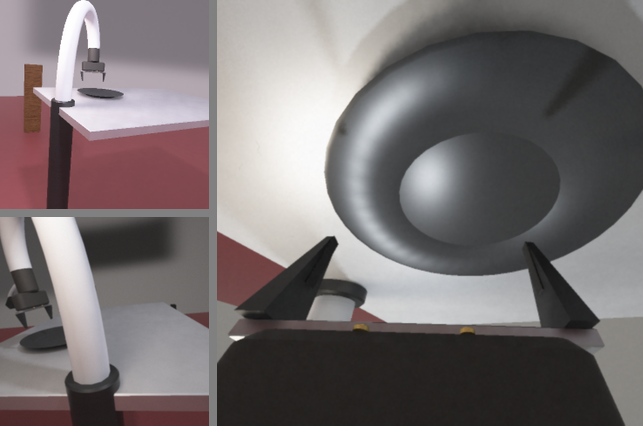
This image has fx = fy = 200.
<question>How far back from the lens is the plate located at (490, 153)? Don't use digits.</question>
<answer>Fourteen centimetres</answer>
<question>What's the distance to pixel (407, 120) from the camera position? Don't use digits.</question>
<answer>Twelve centimetres</answer>
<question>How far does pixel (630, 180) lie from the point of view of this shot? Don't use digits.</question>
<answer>Thirteen centimetres</answer>
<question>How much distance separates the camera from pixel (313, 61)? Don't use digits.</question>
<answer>Eleven centimetres</answer>
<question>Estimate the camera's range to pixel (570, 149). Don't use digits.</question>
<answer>Twelve centimetres</answer>
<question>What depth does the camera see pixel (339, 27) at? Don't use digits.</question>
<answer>Ten centimetres</answer>
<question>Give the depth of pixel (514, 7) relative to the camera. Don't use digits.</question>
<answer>Nine centimetres</answer>
